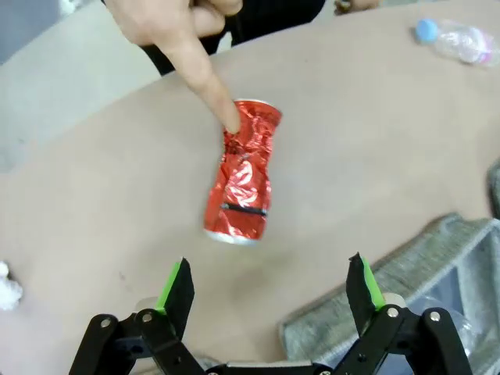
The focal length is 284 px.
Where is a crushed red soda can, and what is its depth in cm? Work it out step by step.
Position in the image: (243, 181)
Edges: (230, 243), (259, 101)
Apparent span = √((259 - 230)² + (243 - 101)²) = 145 px
Physical span ≈ 12.1 cm
Distance = focal length × physical span / apparent span = 284 × 12.1 / 145 = 23.7 cm
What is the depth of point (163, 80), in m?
0.275
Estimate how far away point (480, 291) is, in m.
0.281
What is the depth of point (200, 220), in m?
0.275
